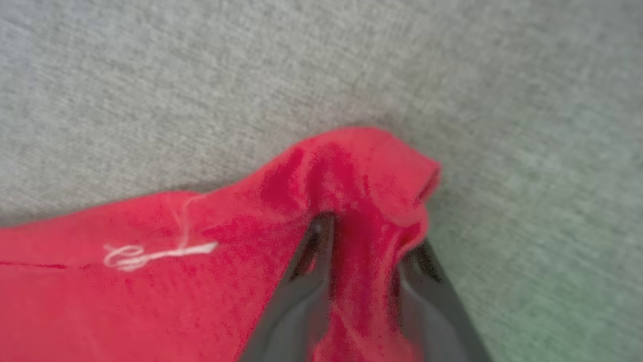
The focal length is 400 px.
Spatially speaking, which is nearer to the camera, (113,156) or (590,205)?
(590,205)

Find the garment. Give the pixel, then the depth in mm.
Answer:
(358, 165), 82 mm

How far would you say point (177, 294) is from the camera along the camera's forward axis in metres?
0.100

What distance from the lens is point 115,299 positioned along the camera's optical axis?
104 mm

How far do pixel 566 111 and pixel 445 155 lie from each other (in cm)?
2.5

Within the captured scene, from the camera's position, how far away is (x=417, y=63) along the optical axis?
8.0cm

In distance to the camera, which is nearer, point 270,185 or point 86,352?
point 270,185

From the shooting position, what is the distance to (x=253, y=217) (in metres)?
0.091

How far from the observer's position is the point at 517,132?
78 millimetres

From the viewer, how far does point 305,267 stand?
0.263ft

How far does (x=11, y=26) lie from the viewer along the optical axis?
10.2cm

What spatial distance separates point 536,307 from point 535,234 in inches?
0.70

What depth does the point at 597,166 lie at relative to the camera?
7.5 cm

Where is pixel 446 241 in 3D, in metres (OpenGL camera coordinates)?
(0.028, -0.014, -0.086)

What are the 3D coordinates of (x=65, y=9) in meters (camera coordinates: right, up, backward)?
(-0.060, 0.040, -0.097)

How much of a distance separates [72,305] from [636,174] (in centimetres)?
13.9

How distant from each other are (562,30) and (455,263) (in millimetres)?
52
